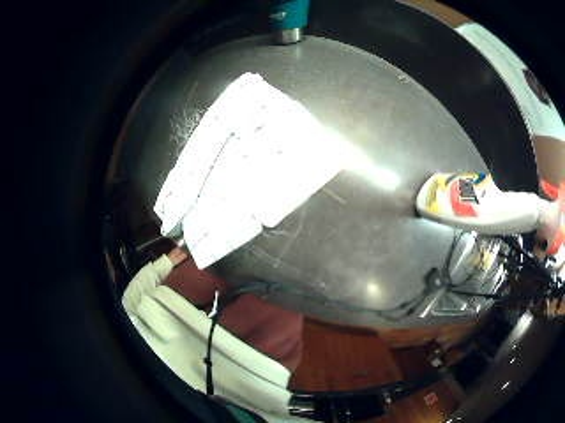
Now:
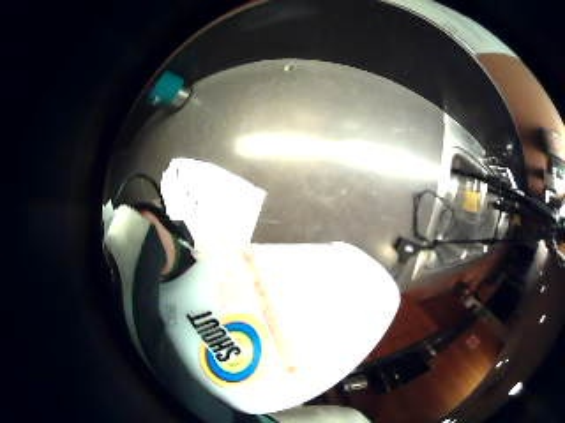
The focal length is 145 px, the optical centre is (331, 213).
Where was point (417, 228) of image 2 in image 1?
[449, 265]
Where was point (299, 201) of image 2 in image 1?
[375, 194]
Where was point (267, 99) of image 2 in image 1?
[380, 91]
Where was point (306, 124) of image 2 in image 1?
[406, 131]
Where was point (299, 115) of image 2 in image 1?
[402, 120]
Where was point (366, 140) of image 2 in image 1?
[441, 169]
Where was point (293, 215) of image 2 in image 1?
[363, 206]
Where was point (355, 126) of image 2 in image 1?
[438, 154]
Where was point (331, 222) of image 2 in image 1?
[392, 230]
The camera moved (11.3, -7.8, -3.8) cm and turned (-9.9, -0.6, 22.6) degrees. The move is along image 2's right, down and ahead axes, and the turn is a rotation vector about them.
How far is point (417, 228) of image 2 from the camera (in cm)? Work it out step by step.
Same point in image 1: (449, 265)
Lens distortion: too large to triangulate
Depth ≈ 32.4 cm
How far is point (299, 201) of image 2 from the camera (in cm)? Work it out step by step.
Same point in image 1: (375, 194)
Lens distortion: small
With the camera's turn undone = (375, 194) rotated by (9.9, 0.6, -22.6) degrees = (363, 151)
Parallax in x = 363 - 299 = 64 px
Pixels from centre = 363 - 331 = 32 px
Depth = (focal length × move right - pixels from centre × move ahead) / parallax = (145 × 11.3 - 32 × (-3.8)) / 64 = (1638.5 - (-121.6)) / 64 = 1760.1 / 64 = 27.5 cm
